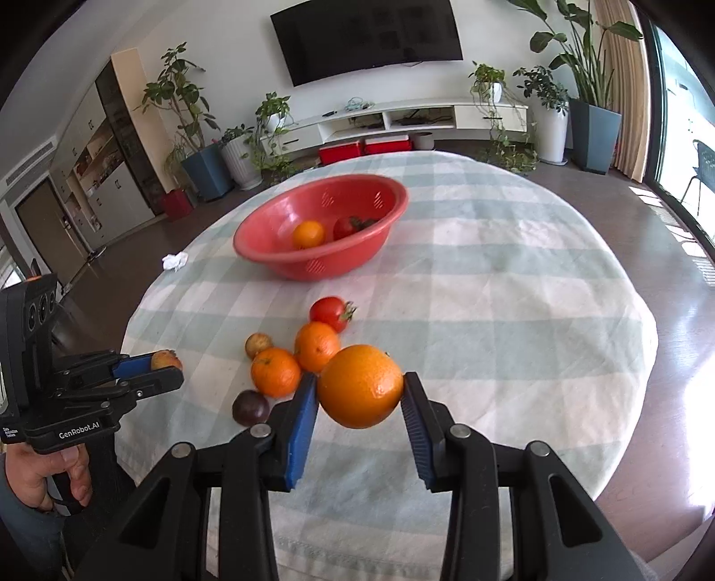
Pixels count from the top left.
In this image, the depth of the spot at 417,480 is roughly 14 cm.
